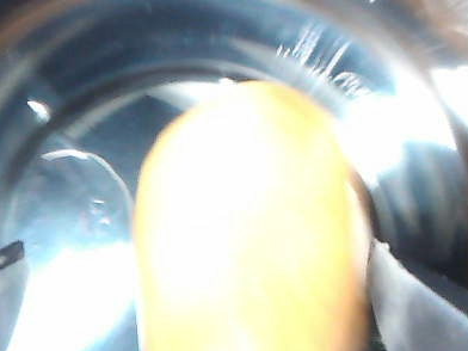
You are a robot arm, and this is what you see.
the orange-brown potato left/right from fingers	1.1 cm to the right
